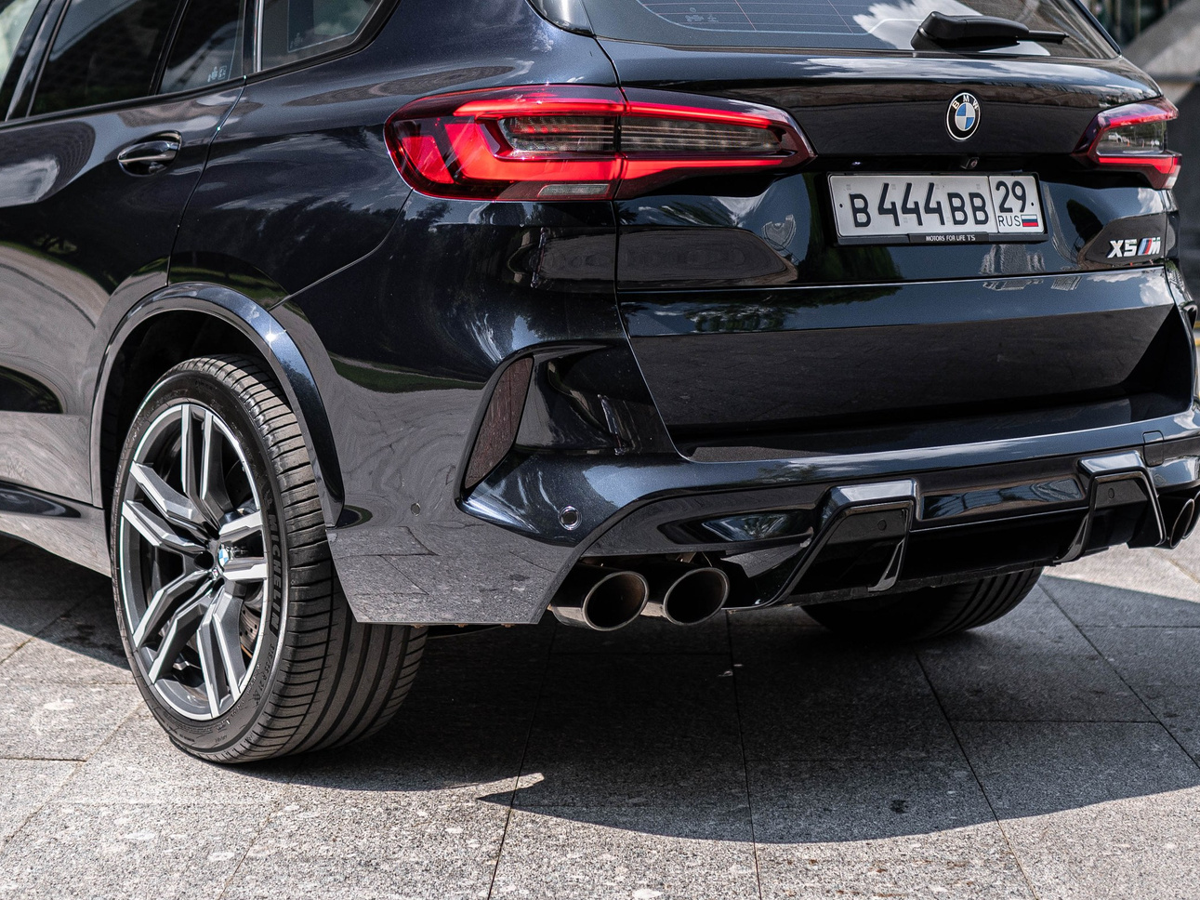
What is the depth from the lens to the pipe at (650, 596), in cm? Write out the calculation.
Edges: (553, 601), (728, 596)
Real size parallel to the image plane ≈ 28.2 cm
Apparent size = √((728 − 553)² + (601 − 596)²) = 175 px
Focal length ≈ 2310 px
Distance from the camera = focal length × real size / apparent size = 2310 × 28.2 / 175 = 372.2 cm
